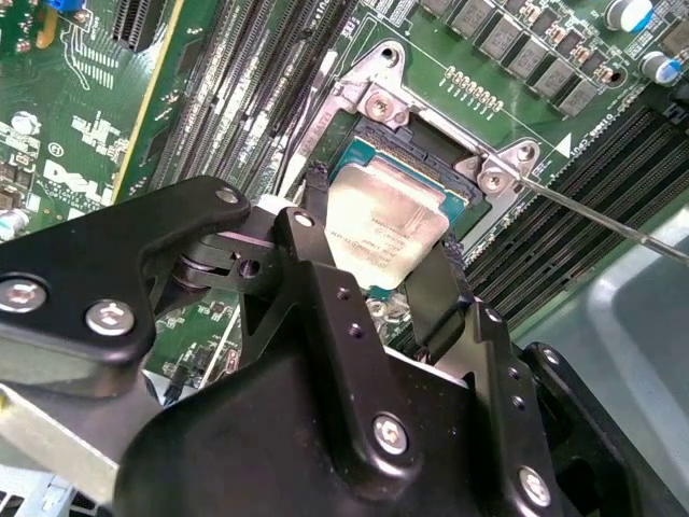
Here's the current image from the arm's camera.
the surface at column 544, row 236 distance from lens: 158 mm
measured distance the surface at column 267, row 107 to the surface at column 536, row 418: 114 mm
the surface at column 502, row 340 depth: 108 mm
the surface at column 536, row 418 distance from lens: 83 mm
